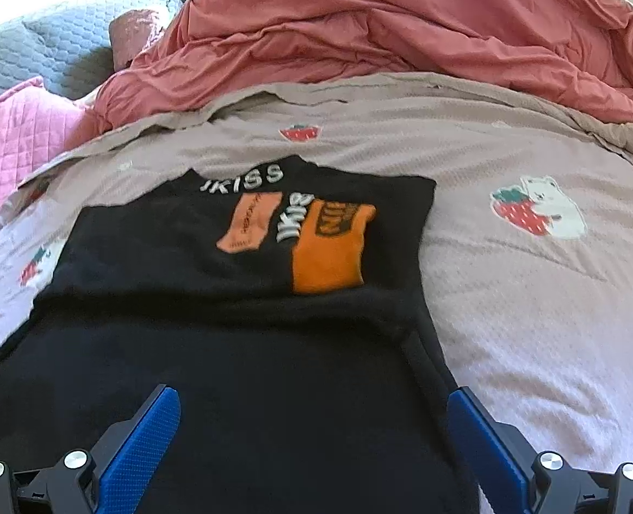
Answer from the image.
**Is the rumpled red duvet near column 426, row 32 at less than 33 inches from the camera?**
yes

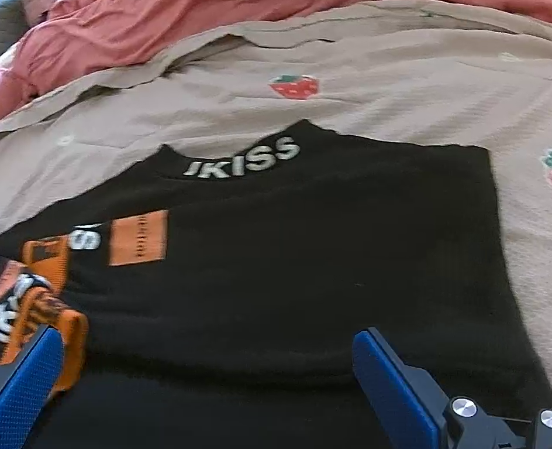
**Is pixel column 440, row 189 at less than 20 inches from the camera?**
yes

